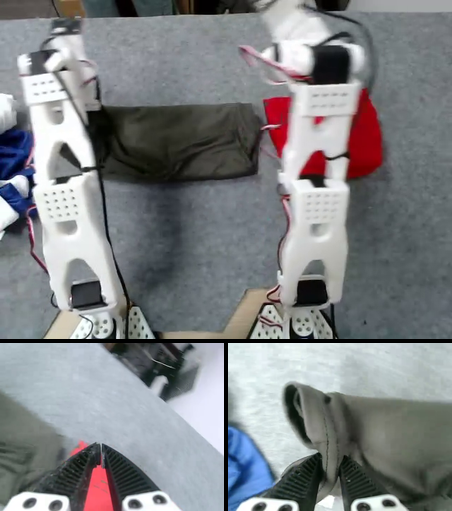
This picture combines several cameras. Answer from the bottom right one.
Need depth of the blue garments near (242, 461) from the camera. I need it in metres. around 0.191 metres
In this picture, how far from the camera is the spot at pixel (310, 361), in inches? around 7.0 inches
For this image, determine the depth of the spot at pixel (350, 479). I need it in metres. around 0.095 metres
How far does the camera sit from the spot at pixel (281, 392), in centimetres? around 18.6 centimetres
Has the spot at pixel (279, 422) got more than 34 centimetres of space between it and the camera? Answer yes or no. no
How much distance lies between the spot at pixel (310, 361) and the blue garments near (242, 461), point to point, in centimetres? around 14.3 centimetres
